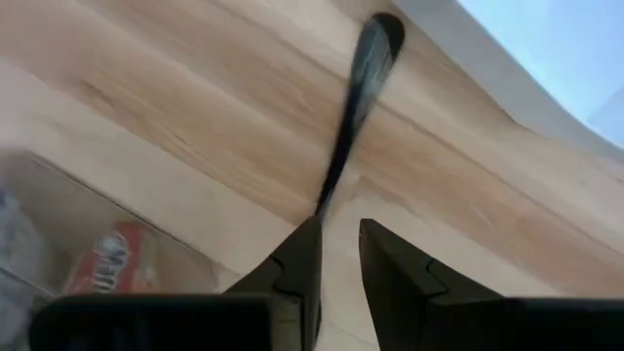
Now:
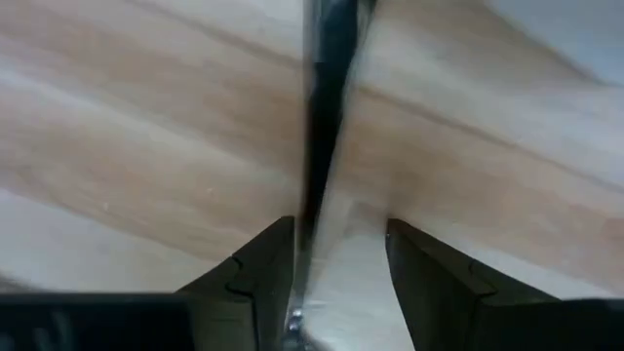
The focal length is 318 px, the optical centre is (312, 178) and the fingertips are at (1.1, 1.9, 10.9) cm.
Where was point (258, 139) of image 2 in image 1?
[307, 122]
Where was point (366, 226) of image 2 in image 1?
[365, 195]
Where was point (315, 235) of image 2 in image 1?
[329, 200]
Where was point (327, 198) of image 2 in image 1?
[343, 171]
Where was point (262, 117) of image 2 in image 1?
[312, 108]
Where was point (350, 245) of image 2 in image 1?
[352, 207]
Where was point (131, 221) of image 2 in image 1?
[204, 164]
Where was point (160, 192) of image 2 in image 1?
[231, 146]
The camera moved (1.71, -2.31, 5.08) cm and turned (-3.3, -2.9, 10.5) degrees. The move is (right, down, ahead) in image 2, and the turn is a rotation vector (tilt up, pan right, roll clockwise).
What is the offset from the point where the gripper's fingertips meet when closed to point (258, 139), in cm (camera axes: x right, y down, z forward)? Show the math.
In image 1: (307, 122)
Lens distortion: small
With the camera's turn undone = (307, 122) rotated by (3.3, 2.9, -10.5) degrees = (311, 103)
Shift in x = 311 - 258 = 53 px
Pixels from centre = 311 - 312 = -1 px
Depth = (focal length · move right - pixels from centre · move ahead) / shift = (318 · 1.71 - (-1) · 5.08) / 53 = (543.78 - (-5.08)) / 53 = 548.86 / 53 = 10.4 cm
Right of the camera = (x - centre x) · depth / focal length = (258 - 312) · 10.4 / 318 = -1.8 cm
Down from the camera = (y - centre y) · depth / focal length = (139 - 178) · 10.4 / 318 = -1.3 cm
Offset = (right, down, depth) - fingertips = (-1.8, -1.3, 10.4) - (1.1, 1.9, 10.9) = (-2.9, -3.2, -0.5) cm
If I closed now, would that point be between the fingertips? no
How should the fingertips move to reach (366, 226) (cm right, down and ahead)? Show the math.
In image 1: (365, 195)
Lens distortion: small
With the camera's turn undone = (365, 195) rotated by (3.3, 2.9, -10.5) degrees = (382, 165)
Shift in y = 165 - 226 = -61 px
Pixels from centre = 165 - 178 = -13 px
Depth = (focal length · move down - pixels from centre · move ahead) / shift = (318 · (-2.31) - (-13) · 5.08) / (-61) = (-734.58 - (-66.04)) / (-61) = -668.54 / (-61) = 11.0 cm
Right of the camera = (x - centre x) · depth / focal length = (366 - 312) · 11.0 / 318 = 1.9 cm
Down from the camera = (y - centre y) · depth / focal length = (226 - 178) · 11.0 / 318 = 1.7 cm
Offset = (right, down, depth) - fingertips = (1.9, 1.7, 11.0) - (1.1, 1.9, 10.9) = (0.8, -0.2, 0.1) cm
If I closed now, would that point be between the fingertips? yes
